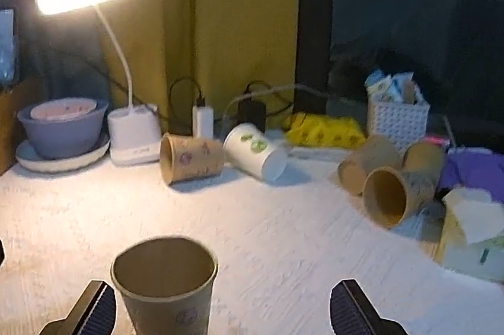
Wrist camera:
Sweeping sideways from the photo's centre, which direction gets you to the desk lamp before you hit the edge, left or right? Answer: left
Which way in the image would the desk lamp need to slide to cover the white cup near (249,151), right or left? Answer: right
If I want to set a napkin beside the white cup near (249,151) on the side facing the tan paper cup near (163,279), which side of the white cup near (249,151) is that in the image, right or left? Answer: left
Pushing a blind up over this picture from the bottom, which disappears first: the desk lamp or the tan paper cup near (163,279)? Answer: the tan paper cup
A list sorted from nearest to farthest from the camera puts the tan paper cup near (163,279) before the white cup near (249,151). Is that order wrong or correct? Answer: correct
